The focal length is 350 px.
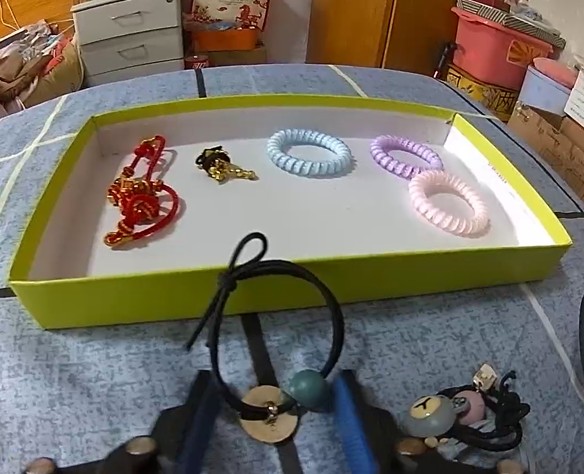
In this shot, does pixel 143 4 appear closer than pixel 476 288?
No

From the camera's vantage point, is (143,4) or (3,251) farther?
(143,4)

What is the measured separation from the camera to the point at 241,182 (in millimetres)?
201

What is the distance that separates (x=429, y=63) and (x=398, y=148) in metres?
0.988

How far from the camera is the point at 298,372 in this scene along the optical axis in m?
0.113

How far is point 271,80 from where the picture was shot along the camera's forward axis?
0.331 meters

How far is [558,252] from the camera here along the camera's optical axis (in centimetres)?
15.3

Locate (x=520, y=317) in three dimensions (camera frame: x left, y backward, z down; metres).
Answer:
(-0.122, -0.152, 0.037)

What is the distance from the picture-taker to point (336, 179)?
21.1 cm

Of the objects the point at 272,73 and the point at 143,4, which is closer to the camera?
the point at 272,73

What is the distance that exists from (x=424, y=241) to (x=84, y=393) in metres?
0.178

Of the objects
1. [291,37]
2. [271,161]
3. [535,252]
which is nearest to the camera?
[535,252]

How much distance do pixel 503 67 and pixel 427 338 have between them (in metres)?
1.074

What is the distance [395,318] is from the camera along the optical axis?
14.4 cm

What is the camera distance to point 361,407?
0.090 metres

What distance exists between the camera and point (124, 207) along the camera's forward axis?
0.539 feet

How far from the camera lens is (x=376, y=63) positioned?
3.326ft

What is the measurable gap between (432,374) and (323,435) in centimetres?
5.3

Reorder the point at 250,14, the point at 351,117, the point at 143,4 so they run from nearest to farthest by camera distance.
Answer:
the point at 351,117, the point at 143,4, the point at 250,14

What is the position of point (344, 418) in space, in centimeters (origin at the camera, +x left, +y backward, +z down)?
(-1.7, -9.5, 5.5)

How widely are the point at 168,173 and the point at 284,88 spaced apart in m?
0.169

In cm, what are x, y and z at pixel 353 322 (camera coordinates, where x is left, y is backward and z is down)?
(-2.6, -14.0, 3.5)

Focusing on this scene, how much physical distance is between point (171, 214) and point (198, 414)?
0.113 metres
